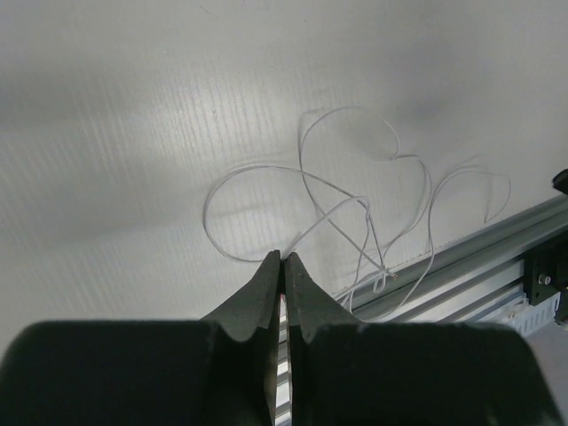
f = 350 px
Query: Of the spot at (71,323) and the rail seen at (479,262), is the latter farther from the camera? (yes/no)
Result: Yes.
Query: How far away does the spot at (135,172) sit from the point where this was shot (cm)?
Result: Looks like 19.7 centimeters.
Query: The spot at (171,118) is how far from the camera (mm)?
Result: Estimated at 199 millimeters.
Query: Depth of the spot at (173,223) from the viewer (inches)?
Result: About 8.4 inches from the camera.
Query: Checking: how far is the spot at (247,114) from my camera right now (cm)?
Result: Approximately 21.7 centimeters.
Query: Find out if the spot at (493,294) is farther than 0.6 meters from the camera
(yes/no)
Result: No.
